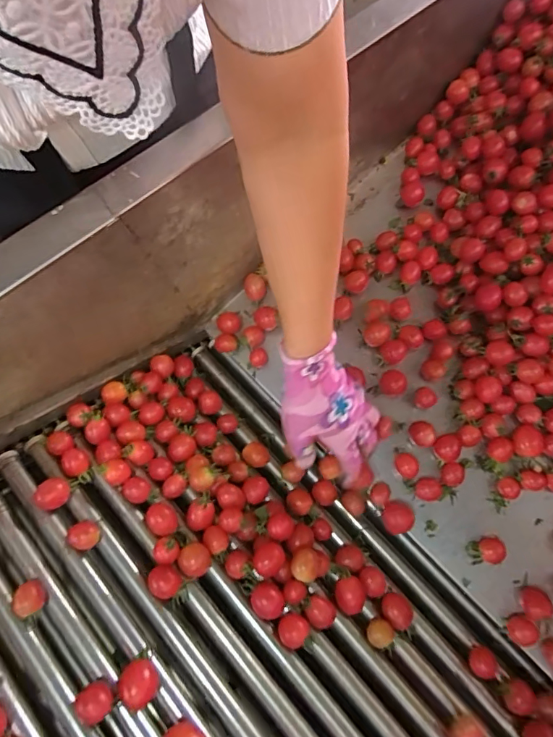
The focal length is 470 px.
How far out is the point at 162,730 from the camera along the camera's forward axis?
40.4cm

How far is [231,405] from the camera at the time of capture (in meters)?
0.601

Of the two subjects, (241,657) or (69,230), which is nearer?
(69,230)

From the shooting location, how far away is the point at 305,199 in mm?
331

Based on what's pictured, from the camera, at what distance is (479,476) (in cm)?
53.7

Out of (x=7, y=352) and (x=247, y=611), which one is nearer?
(x=7, y=352)

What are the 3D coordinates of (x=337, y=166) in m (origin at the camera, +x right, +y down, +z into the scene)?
(0.043, -0.141, 0.324)

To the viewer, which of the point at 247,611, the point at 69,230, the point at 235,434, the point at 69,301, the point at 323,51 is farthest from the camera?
the point at 235,434

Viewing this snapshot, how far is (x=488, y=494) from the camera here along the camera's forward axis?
53.2 cm

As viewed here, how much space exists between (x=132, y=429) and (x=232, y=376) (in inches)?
5.93

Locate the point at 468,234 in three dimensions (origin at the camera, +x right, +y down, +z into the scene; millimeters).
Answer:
(244, -171, 592)

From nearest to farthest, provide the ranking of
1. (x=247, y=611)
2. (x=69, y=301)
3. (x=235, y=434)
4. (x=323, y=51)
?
(x=323, y=51), (x=69, y=301), (x=247, y=611), (x=235, y=434)

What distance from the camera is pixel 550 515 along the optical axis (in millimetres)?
516

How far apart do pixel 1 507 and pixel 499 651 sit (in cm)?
53.1

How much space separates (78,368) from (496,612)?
0.502 meters

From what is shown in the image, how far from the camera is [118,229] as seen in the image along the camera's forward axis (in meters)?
0.398

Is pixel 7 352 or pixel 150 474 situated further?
pixel 150 474

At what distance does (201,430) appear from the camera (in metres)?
0.547

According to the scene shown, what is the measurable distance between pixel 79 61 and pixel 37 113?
70 millimetres

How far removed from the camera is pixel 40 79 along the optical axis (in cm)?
21.1

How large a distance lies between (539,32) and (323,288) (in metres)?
0.492

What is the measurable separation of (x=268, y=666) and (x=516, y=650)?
27.0cm

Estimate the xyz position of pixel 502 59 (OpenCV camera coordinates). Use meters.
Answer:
(0.294, -0.403, 0.597)
